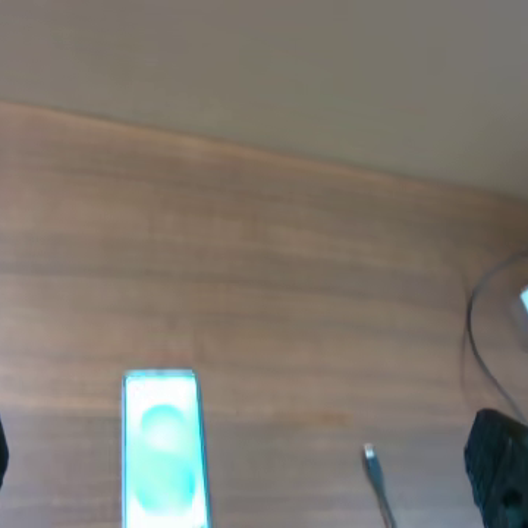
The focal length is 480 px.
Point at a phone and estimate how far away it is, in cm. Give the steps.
Position in the image: (166, 497)
Edges: (122, 448), (204, 448)
Span in the image = 204 − 122 = 82 px
Actual span ≈ 7.1 cm
Distance from the camera = focal length × actual span ÷ span in the image = 480 × 7.1 ÷ 82 = 41.6 cm
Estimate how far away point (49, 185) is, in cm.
52.7
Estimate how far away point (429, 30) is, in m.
0.54
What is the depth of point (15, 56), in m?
0.54
